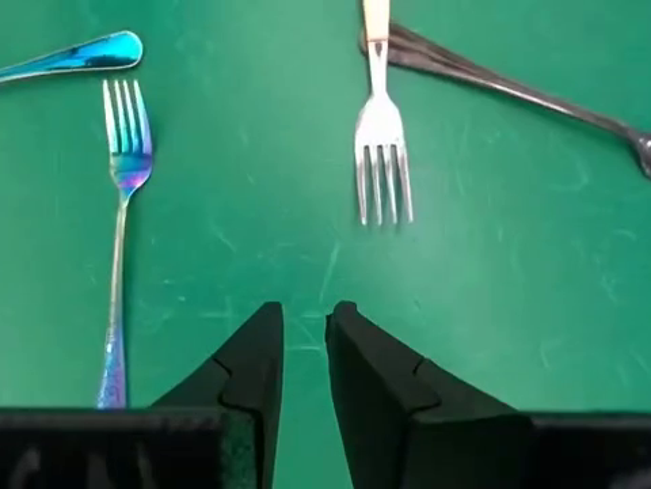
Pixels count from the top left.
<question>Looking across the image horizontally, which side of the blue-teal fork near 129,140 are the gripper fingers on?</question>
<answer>Right</answer>
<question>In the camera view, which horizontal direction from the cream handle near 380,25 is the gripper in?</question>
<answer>Left</answer>
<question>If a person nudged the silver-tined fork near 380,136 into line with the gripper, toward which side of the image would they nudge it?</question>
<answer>Left</answer>
